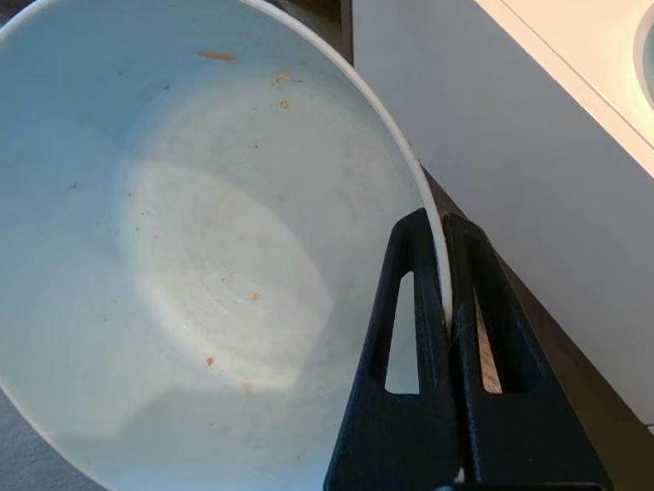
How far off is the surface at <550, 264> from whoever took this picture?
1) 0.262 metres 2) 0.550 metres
2

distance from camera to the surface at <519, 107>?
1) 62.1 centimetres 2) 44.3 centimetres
2

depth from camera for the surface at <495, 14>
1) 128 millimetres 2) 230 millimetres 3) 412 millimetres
3

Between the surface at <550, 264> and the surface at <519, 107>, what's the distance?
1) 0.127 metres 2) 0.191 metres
2

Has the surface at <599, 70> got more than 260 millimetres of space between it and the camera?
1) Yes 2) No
1

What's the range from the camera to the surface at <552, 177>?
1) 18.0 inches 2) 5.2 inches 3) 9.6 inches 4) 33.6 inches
1

